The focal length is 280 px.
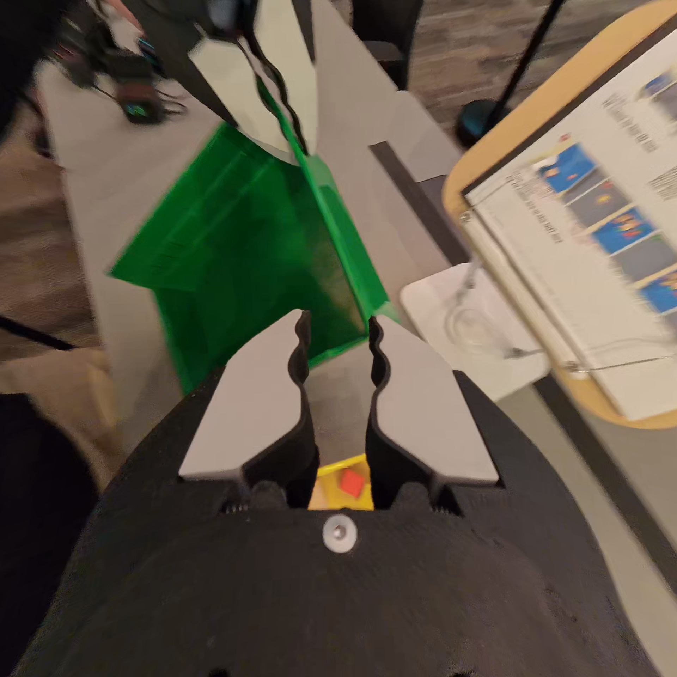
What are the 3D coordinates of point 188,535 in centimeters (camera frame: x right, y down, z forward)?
(-2.6, 3.4, 4.9)

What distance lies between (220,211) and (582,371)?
0.40 m

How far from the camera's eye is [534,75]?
1.93 meters

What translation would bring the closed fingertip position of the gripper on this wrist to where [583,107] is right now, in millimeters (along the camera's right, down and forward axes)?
(237, -215, 132)

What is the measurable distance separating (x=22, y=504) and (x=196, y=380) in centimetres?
19.8

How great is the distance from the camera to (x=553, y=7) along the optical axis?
1182mm

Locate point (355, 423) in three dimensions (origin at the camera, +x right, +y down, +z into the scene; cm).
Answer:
(2.4, 12.2, 41.0)

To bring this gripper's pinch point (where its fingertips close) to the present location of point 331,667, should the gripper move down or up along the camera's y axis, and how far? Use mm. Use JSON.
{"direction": "down", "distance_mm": 52}

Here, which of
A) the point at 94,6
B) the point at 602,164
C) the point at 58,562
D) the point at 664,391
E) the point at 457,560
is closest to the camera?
the point at 457,560

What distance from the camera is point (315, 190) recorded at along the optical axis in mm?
199

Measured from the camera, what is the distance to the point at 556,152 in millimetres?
289

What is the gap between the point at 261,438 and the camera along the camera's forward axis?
70mm

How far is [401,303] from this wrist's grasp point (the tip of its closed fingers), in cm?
35.8

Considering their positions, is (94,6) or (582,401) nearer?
(582,401)

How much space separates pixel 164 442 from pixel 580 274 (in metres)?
0.36

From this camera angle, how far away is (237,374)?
3.52 inches

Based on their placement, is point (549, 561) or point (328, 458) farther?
point (328, 458)

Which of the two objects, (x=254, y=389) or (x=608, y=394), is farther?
(x=608, y=394)

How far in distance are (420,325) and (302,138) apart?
328mm

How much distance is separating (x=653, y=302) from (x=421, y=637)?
348 millimetres

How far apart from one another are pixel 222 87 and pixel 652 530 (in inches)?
26.78

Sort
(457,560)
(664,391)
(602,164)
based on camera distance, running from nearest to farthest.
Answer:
1. (457,560)
2. (664,391)
3. (602,164)

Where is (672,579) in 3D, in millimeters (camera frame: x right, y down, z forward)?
(431, 311, 367)

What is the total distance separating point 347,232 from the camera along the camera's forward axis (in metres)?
0.21

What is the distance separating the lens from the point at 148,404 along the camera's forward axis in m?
0.40

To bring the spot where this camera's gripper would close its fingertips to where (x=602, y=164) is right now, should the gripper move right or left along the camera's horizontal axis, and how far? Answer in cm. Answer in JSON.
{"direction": "right", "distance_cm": 24.9}

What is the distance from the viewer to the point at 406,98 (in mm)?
674
